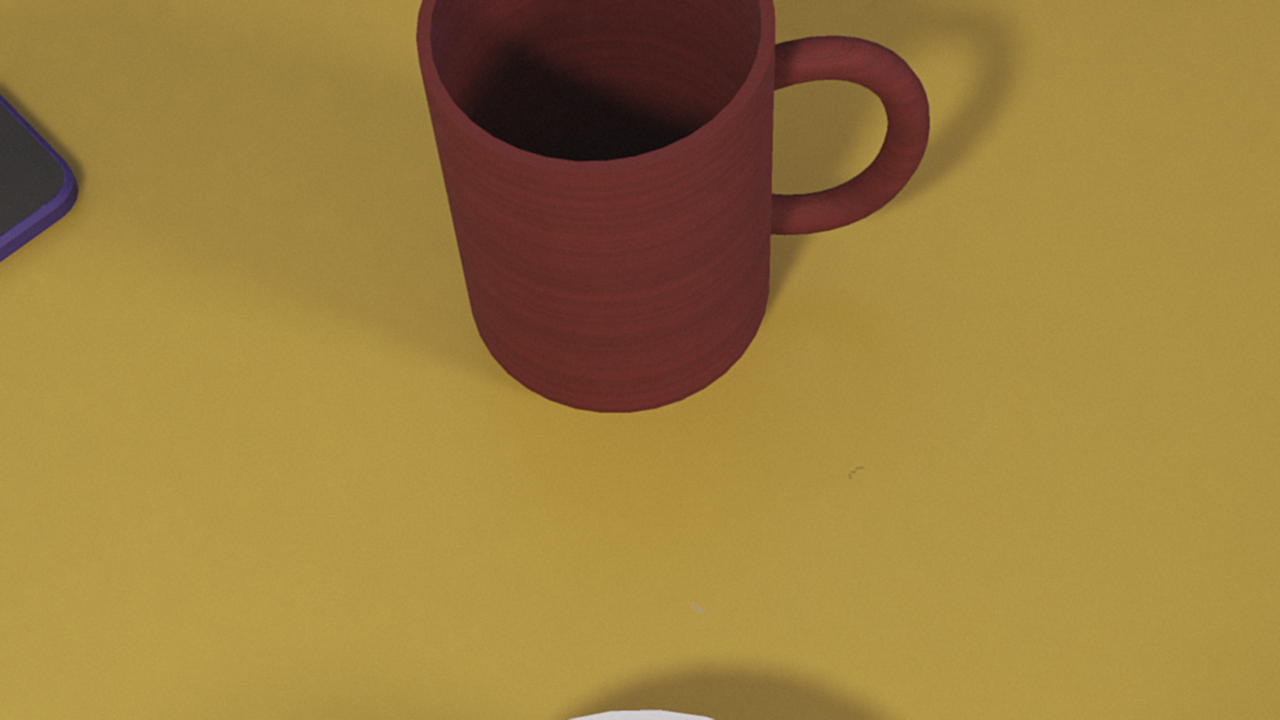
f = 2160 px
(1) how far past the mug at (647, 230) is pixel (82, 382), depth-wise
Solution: Approximately 8.0 centimeters.
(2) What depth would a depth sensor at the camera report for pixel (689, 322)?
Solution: Approximately 50.3 centimeters.
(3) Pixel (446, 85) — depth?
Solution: Approximately 48.6 centimeters.
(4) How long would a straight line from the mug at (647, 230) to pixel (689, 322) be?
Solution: Approximately 4.6 centimeters.
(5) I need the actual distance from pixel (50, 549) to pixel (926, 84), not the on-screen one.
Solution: Approximately 25.6 centimeters.
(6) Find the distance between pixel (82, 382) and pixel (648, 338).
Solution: Approximately 14.8 centimeters.
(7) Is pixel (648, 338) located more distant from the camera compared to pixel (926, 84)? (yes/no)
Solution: No.
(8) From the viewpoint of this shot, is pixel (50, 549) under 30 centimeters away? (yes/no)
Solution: No.
